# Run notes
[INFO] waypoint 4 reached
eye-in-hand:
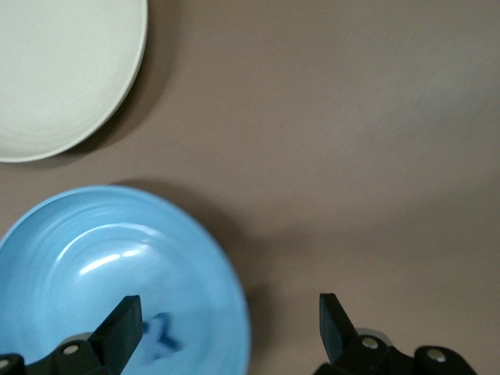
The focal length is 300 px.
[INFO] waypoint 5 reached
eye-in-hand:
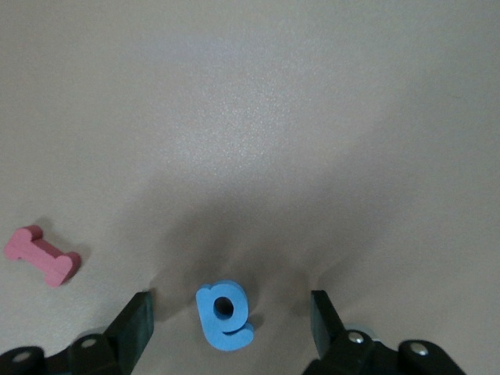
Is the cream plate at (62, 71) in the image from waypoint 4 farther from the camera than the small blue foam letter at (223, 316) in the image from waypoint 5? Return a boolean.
True

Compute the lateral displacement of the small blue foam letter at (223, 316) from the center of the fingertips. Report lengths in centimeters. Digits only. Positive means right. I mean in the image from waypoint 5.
-0.3

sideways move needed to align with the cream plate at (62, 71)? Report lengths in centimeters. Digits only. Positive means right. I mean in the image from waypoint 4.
-12.8

